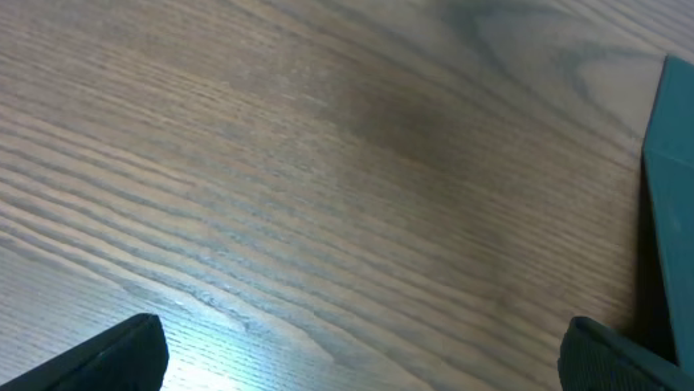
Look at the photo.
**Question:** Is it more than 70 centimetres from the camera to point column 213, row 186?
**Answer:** nope

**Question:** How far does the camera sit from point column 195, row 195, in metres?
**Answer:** Looks like 0.27 metres.

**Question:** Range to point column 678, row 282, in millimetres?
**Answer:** 248 millimetres from the camera.

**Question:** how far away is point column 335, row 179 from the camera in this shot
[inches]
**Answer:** Approximately 11 inches.

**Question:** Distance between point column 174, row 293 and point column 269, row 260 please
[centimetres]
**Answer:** roughly 6 centimetres

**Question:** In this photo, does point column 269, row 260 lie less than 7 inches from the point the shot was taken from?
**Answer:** nope

